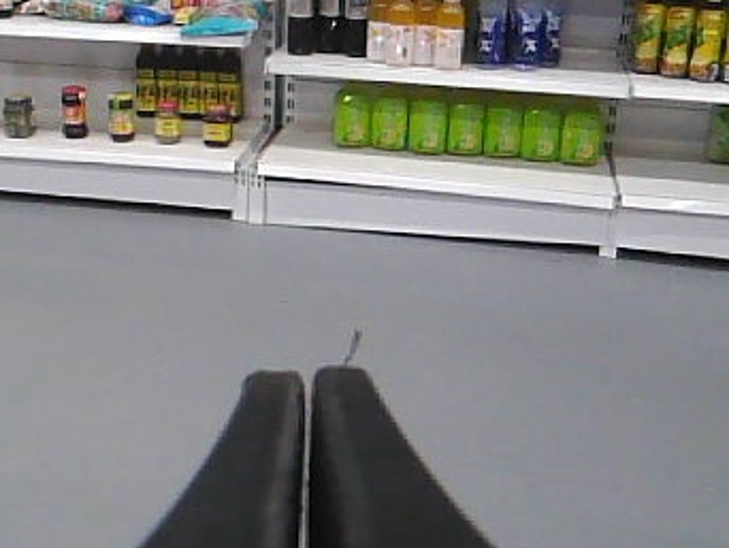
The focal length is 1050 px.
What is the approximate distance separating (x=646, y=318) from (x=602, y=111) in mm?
627

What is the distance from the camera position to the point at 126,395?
6.196 feet

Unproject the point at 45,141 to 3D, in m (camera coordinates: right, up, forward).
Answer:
(-0.847, 0.350, 2.737)

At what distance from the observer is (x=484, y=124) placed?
268.2 centimetres

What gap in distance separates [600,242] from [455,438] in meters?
0.908

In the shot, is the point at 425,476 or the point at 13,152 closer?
the point at 425,476

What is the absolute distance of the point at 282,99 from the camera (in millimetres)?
2923

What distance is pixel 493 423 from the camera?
73.89 inches

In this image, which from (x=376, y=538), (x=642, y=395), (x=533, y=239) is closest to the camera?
(x=376, y=538)

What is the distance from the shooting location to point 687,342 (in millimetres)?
2197

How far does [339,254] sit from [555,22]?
0.765m

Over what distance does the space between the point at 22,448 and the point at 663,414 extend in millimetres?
1107

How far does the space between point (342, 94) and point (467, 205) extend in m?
0.457

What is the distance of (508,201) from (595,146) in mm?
300

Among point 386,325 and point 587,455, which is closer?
point 587,455

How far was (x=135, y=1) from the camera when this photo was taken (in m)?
2.710

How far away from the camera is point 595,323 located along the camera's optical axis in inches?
88.42

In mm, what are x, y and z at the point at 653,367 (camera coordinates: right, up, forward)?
(552, -177, 2089)

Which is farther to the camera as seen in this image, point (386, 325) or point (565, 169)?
point (565, 169)

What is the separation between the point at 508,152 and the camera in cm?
270.6

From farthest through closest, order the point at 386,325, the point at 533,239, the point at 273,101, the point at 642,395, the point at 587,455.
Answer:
the point at 273,101 > the point at 533,239 > the point at 386,325 > the point at 642,395 > the point at 587,455

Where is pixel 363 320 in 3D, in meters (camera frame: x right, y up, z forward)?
(-0.004, -0.097, 2.204)

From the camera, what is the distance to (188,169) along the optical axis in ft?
8.563
